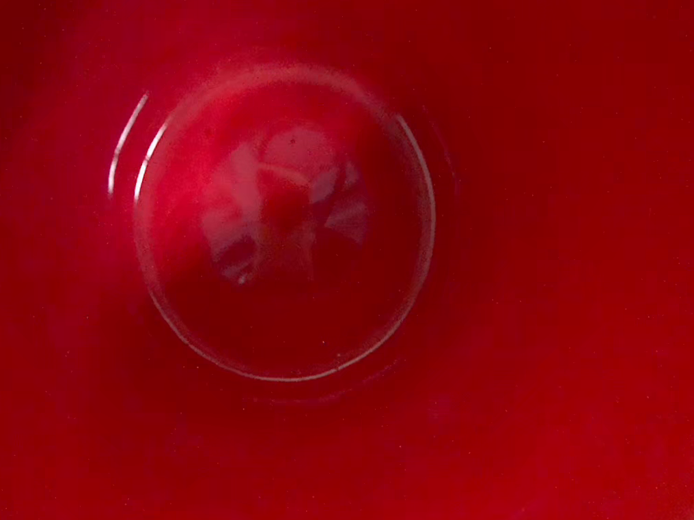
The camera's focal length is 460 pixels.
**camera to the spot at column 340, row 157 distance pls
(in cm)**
11.1 cm

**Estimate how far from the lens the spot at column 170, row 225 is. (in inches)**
4.2 in

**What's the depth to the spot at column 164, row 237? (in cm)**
10.6 cm

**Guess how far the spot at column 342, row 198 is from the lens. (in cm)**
11.3 cm

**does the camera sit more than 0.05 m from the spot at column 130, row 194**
Yes

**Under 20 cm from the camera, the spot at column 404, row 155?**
Yes

